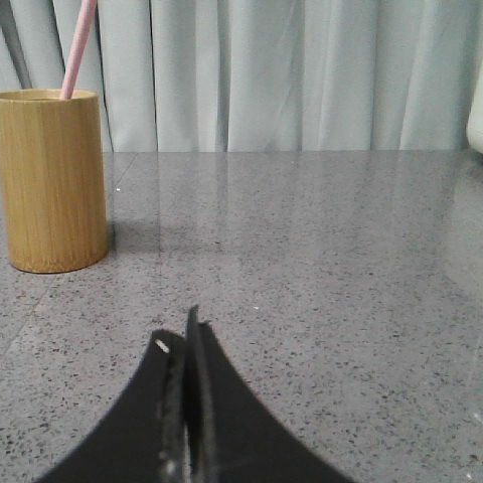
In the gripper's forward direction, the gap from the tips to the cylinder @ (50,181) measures 25 cm.
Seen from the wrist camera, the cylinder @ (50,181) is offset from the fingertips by 9 cm to the left.
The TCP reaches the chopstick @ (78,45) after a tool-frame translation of 7 cm to the left, 7 cm up and 25 cm forward.
